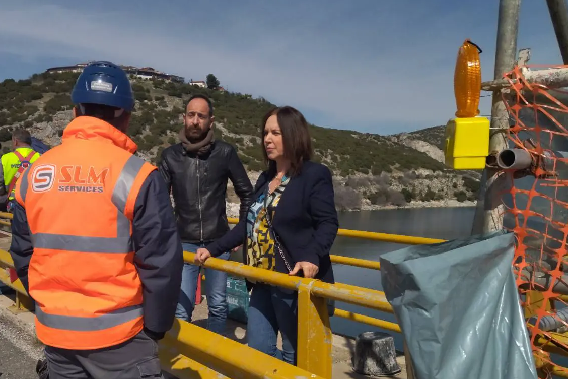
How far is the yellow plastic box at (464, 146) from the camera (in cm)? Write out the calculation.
Opposite edges: (466, 117), (466, 170)
True size: about 17.6 cm
Size in pixels = 170 - 117 = 53 px
Focal length: about 590 px
Distance = focal length * true size / size in pixels = 590 * 17.6 / 53 = 195.9 cm
